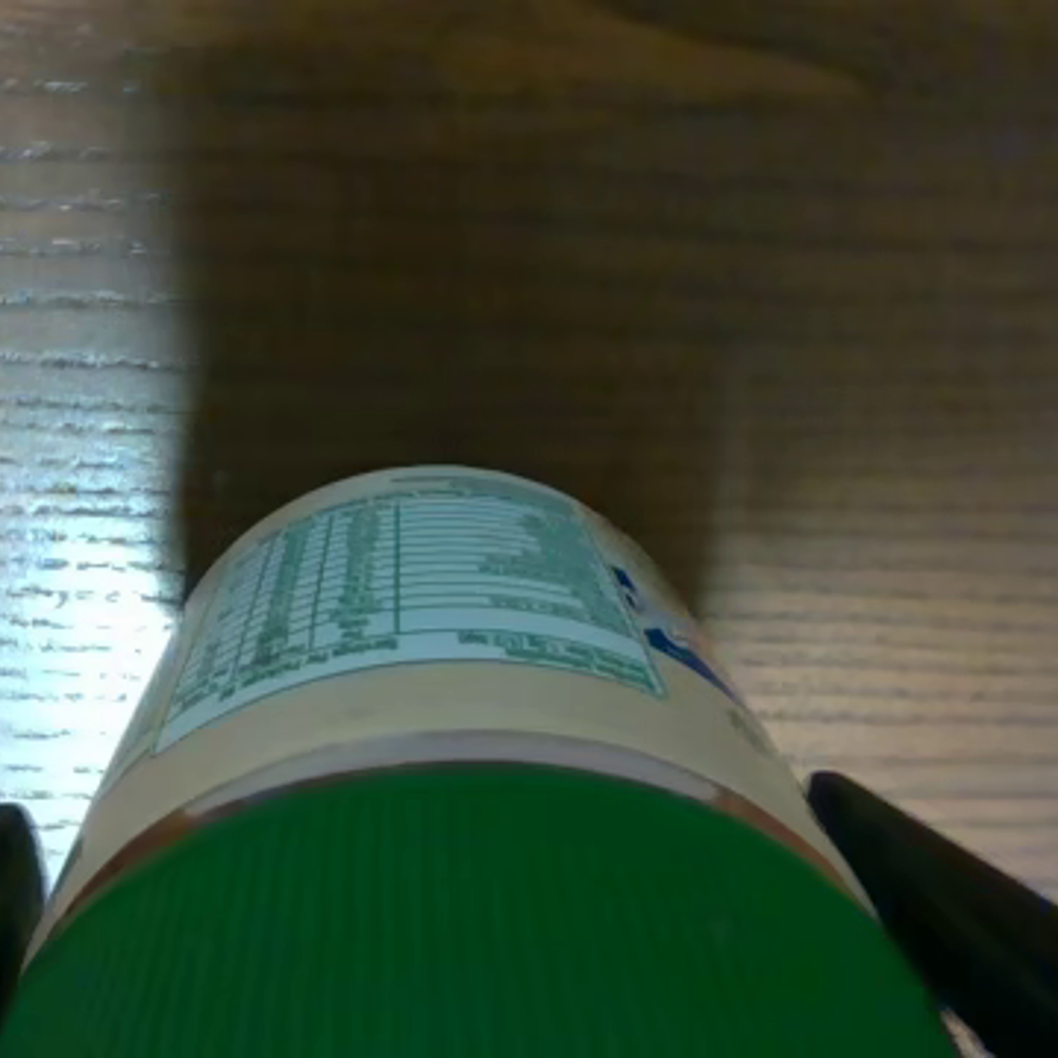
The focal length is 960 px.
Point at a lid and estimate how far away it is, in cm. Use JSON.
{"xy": [480, 909], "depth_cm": 5.3}
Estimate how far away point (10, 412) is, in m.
0.112
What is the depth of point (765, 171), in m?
0.103
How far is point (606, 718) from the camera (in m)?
0.068
